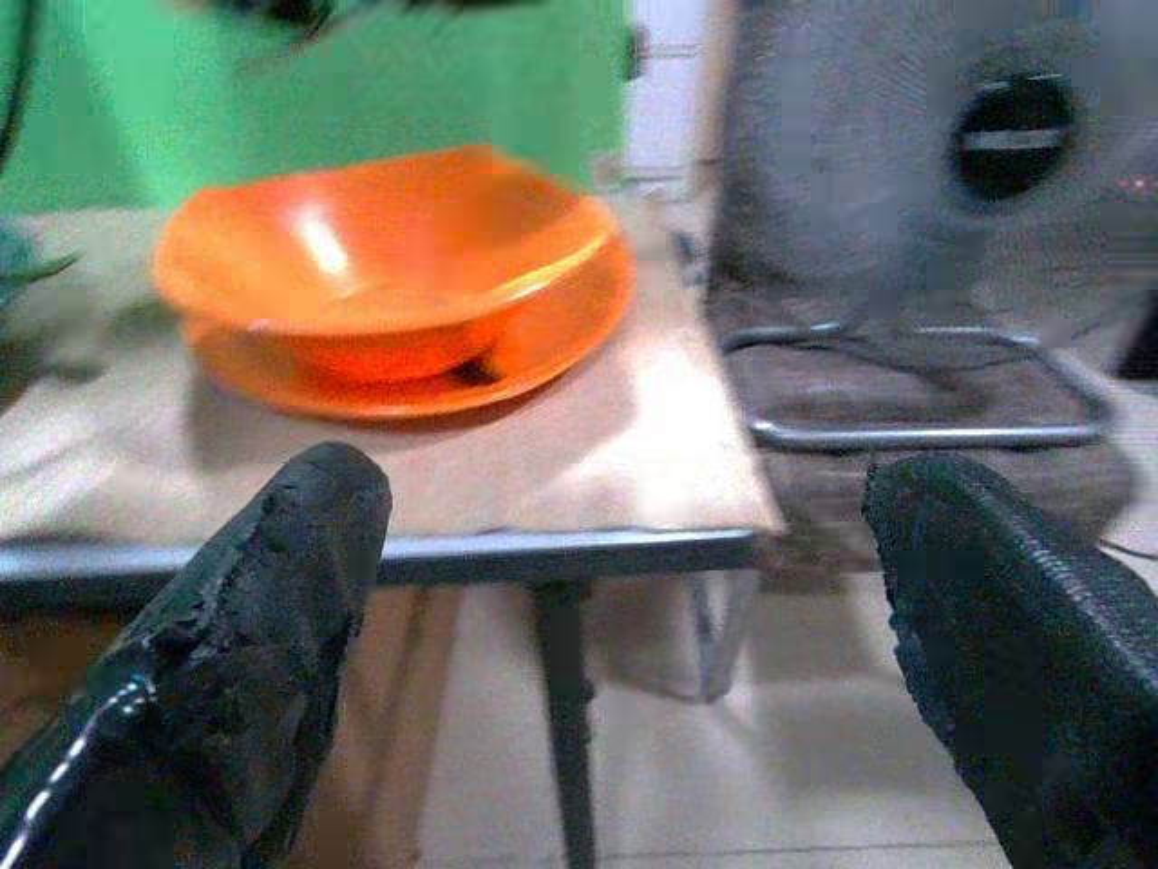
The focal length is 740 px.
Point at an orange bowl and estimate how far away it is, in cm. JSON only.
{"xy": [388, 270], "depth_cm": 38.5}
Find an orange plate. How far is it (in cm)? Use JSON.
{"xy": [569, 317], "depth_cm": 33.9}
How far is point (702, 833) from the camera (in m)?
0.822
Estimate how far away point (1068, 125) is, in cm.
56.9
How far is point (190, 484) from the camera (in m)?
0.270
